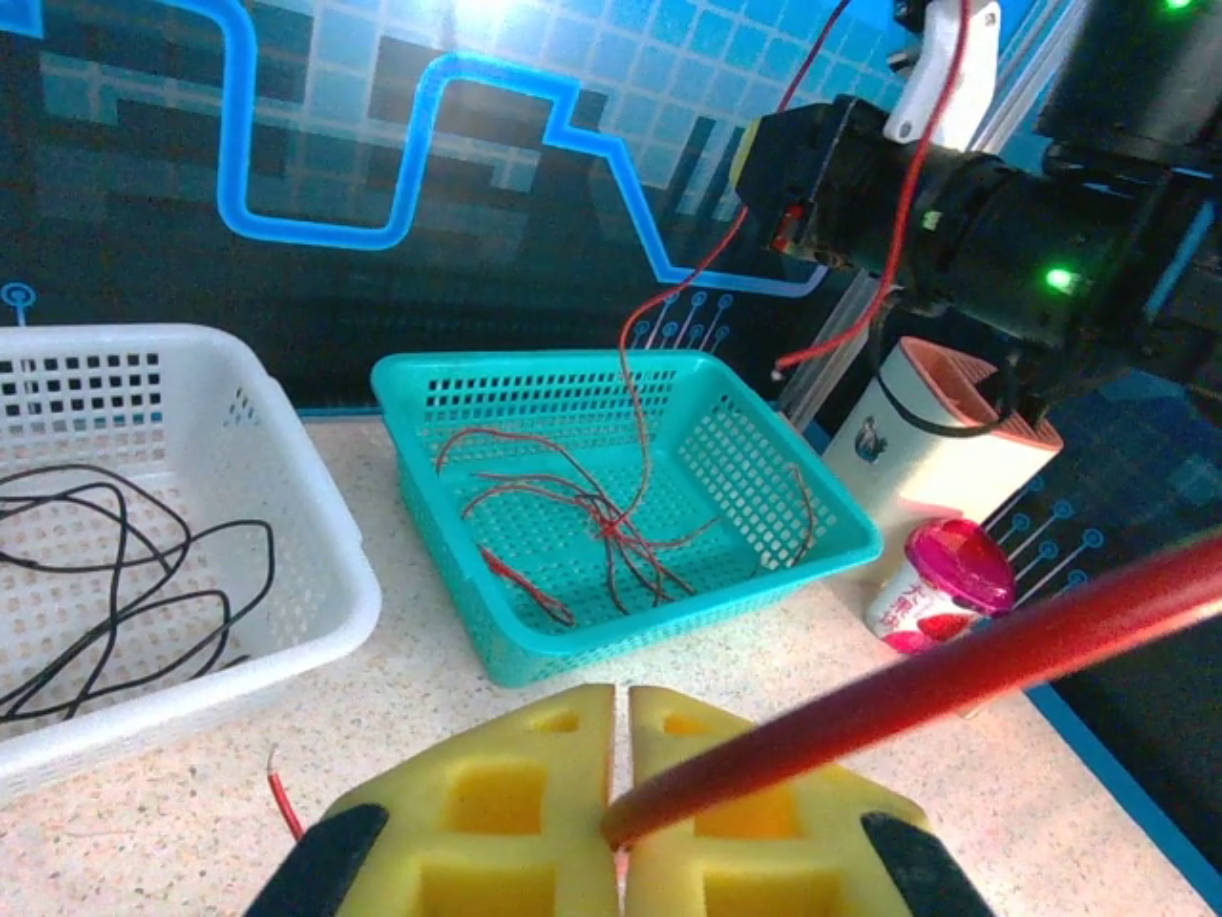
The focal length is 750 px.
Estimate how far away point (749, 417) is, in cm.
68.6
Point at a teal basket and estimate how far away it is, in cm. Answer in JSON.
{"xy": [732, 459], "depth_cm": 69.7}
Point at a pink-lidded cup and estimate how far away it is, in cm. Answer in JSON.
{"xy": [951, 581], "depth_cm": 59.7}
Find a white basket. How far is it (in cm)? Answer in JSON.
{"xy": [172, 405], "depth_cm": 48.4}
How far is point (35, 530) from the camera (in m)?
0.439
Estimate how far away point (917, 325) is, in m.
0.828
